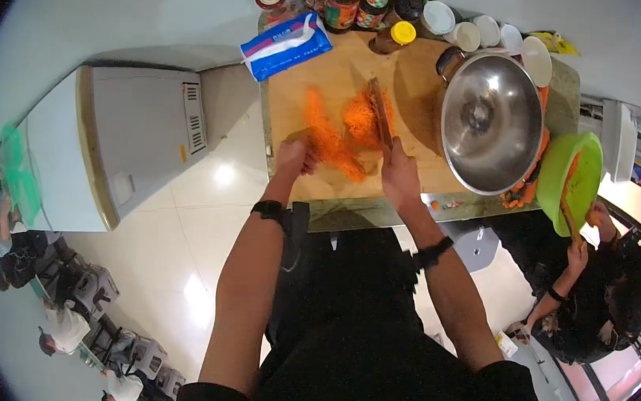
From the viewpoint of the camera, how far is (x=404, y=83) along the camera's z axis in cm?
50.5

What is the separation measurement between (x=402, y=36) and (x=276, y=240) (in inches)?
15.61

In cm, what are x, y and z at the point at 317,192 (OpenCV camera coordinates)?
(-0.8, -1.9, 60.7)

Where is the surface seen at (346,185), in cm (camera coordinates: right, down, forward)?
(6.4, -3.7, 60.6)

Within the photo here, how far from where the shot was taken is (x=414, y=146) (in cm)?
56.5

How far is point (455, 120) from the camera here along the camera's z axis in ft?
1.742

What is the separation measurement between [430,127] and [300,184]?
0.358m

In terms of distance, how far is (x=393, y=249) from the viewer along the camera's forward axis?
691mm

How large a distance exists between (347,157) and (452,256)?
1.037 feet

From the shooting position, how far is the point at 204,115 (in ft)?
3.885

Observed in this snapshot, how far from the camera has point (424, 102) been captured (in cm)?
52.2

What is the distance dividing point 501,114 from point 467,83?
133 millimetres

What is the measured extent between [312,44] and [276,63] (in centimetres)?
8.1

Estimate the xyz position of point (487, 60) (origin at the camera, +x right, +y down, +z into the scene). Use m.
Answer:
(0.404, -0.342, 0.420)

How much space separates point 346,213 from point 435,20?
0.544m

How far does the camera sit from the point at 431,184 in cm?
61.6

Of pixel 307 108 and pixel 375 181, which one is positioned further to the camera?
pixel 375 181

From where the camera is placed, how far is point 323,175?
0.586 meters

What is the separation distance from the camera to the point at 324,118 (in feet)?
1.727
